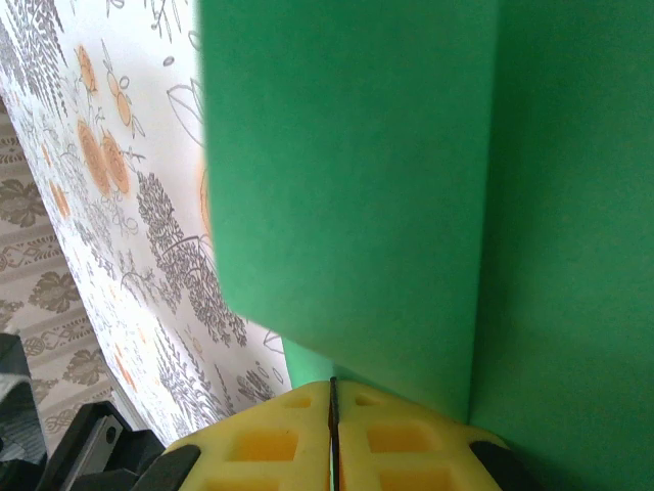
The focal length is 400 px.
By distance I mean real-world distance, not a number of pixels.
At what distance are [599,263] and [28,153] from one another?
21.53 inches

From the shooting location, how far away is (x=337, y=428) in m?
0.068

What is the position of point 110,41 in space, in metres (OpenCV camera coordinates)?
(-0.075, -0.070, 0.135)

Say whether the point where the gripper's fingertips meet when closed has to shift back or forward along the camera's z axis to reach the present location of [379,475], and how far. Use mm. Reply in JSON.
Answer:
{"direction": "back", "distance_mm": 38}

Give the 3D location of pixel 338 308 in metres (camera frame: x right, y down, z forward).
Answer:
(0.002, 0.013, 0.081)

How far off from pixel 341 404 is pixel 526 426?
32mm

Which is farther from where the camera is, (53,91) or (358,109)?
(53,91)

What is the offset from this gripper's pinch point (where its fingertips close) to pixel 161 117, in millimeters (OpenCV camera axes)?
(-53, -75, 29)

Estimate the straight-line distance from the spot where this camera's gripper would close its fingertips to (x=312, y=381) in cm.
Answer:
0.9

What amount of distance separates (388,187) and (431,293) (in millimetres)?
18

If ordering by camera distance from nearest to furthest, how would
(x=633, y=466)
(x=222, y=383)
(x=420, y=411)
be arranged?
(x=633, y=466) → (x=420, y=411) → (x=222, y=383)

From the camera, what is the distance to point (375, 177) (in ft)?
0.208

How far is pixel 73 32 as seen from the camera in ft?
0.535

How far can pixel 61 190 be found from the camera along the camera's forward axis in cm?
33.7

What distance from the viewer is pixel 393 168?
6.0cm

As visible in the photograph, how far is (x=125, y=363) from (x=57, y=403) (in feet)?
1.109

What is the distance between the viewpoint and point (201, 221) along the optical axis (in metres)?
0.127

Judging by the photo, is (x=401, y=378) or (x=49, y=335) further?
(x=49, y=335)

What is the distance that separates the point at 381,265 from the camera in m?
0.069

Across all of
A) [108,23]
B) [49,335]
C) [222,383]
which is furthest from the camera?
[49,335]

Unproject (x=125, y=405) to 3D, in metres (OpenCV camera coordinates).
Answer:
(-0.306, 0.239, 0.589)

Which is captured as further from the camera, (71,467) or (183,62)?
(71,467)

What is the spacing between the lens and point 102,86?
0.157 metres

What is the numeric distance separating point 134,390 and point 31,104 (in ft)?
0.972

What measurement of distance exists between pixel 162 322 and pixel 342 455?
0.598 ft

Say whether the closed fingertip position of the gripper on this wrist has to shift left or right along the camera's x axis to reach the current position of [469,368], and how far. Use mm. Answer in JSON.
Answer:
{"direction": "right", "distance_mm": 21}

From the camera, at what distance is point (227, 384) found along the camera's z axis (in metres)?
0.166
